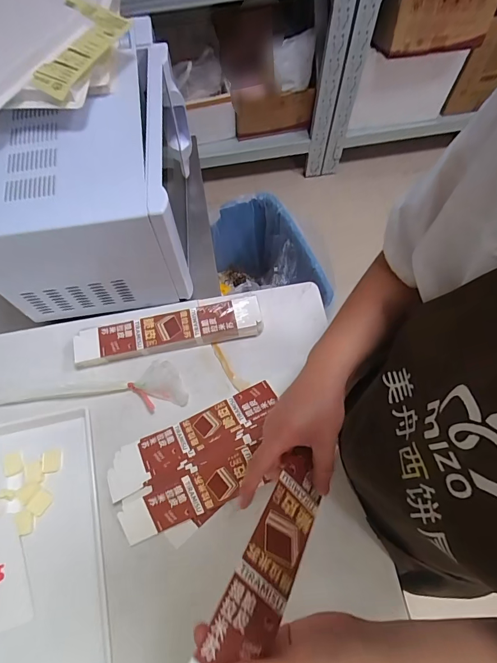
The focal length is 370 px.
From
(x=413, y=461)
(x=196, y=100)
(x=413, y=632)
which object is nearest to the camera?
(x=413, y=632)

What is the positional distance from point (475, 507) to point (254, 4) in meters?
1.32

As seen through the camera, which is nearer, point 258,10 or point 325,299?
point 325,299

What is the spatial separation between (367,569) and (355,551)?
0.091 ft

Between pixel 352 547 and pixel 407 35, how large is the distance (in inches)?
59.50

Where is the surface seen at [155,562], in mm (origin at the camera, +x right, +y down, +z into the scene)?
(-147, 363, 534)

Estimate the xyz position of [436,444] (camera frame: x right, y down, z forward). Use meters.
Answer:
(0.161, 0.100, 0.314)

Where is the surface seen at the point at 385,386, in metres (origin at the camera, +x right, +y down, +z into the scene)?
(0.145, 0.061, 0.392)

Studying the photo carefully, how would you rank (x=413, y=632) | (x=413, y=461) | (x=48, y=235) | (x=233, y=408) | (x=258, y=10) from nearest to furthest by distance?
(x=413, y=632) → (x=413, y=461) → (x=48, y=235) → (x=233, y=408) → (x=258, y=10)

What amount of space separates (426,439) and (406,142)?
1.75 meters

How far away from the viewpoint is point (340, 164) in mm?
1776

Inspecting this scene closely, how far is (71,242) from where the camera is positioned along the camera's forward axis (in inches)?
21.74

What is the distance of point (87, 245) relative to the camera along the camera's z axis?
1.855 ft

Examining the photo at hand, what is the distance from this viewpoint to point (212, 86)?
1.45m

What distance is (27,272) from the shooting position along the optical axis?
0.59m

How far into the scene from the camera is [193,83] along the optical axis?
1.39m

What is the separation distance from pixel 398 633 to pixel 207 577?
14.22 inches

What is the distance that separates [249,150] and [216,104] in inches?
8.72

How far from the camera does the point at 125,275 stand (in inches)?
25.57

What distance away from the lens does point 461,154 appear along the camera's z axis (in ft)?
0.95

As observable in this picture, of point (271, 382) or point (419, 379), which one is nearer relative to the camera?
point (419, 379)

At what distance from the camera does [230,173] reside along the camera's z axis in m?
1.70

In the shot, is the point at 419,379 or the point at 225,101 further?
the point at 225,101
